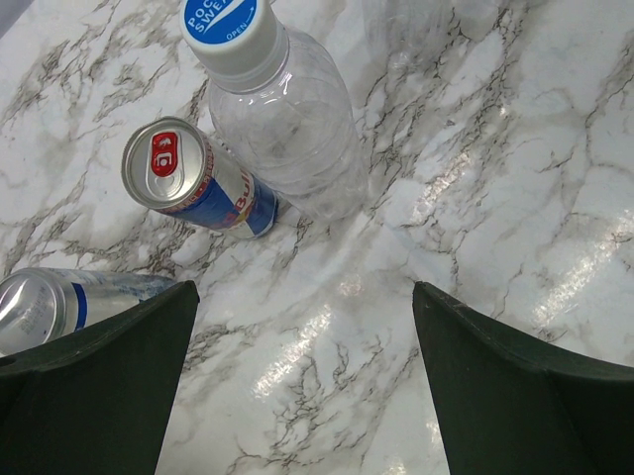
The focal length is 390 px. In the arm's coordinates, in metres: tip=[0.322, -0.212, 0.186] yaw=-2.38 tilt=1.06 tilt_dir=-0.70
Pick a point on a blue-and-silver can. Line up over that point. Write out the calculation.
Blue-and-silver can: at (176, 173)
Where the gripper would land: (352, 301)
Error right in the image ≈ -0.078 m
Error up in the image ≈ 0.065 m
Image right, in the arm's axes = (cos(yaw), sin(yaw)) = (cos(-2.38), sin(-2.38)) = (-0.724, -0.690)
Image up, in the arm's axes = (-sin(yaw), cos(yaw)) = (0.690, -0.724)
Move = error right × image right + error up × image up = -0.078 × (-0.724, -0.690) + 0.065 × (0.690, -0.724) = (0.101, 0.007) m
Target = tip + move = (0.322, -0.212) + (0.101, 0.007) = (0.423, -0.205) m
Length of the move = √(0.101² + 0.007²) = 0.101 m
Lined up before moving (within 0.02 m)? 0.101 ≥ 0.02, so no
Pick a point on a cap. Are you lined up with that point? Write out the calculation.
Cap: at (236, 37)
Where the gripper would land: (352, 301)
Error right in the image ≈ -0.011 m
Error up in the image ≈ 0.075 m
Image right, in the arm's axes = (cos(yaw), sin(yaw)) = (cos(-2.38), sin(-2.38)) = (-0.724, -0.690)
Image up, in the arm's axes = (-sin(yaw), cos(yaw)) = (0.690, -0.724)
Move = error right × image right + error up × image up = -0.011 × (-0.724, -0.690) + 0.075 × (0.690, -0.724) = (0.060, -0.047) m
Target = tip + move = (0.322, -0.212) + (0.060, -0.047) = (0.382, -0.259) m
Length of the move = √(0.060² + (-0.047)²) = 0.076 m
Lined up (within 0.02 m)? 0.076 ≥ 0.02, so no
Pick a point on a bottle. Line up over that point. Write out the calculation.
Bottle: at (280, 108)
Where the gripper would land: (352, 301)
Error right in the image ≈ -0.008 m
Error up in the image ≈ 0.071 m
Image right, in the arm's axes = (cos(yaw), sin(yaw)) = (cos(-2.38), sin(-2.38)) = (-0.724, -0.690)
Image up, in the arm's axes = (-sin(yaw), cos(yaw)) = (0.690, -0.724)
Move = error right × image right + error up × image up = -0.008 × (-0.724, -0.690) + 0.071 × (0.690, -0.724) = (0.055, -0.046) m
Target = tip + move = (0.322, -0.212) + (0.055, -0.046) = (0.377, -0.258) m
Length of the move = √(0.055² + (-0.046)²) = 0.072 m
Lined up before moving (within 0.02 m)? 0.072 ≥ 0.02, so no
